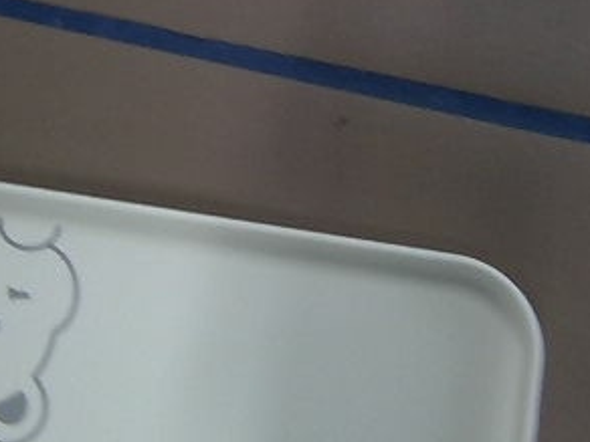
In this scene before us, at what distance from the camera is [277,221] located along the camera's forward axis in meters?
0.376

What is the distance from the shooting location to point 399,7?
0.374m

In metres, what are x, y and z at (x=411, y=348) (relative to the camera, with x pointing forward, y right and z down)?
(0.363, 0.044, 0.048)

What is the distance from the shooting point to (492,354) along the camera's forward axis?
0.358 meters

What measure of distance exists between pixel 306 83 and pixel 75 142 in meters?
0.101

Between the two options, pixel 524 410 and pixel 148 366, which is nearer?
pixel 524 410

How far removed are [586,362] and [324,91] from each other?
0.471 feet

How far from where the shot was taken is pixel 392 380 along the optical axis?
364mm

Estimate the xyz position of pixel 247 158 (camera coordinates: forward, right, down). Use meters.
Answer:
(0.380, -0.019, -0.026)

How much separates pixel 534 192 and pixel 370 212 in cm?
6.3

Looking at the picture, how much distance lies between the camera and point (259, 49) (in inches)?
14.99

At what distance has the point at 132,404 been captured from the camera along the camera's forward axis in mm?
381

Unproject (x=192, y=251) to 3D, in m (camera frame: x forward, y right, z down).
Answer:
(0.379, -0.041, 0.012)

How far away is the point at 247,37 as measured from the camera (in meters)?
0.383

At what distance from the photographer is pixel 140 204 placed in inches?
15.03

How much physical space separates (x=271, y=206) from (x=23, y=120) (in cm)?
11.6

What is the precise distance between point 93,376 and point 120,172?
3.28 inches

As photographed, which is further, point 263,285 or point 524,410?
point 263,285

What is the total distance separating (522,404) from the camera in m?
0.352

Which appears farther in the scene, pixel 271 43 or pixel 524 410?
pixel 271 43

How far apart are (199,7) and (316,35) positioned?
5.2 cm
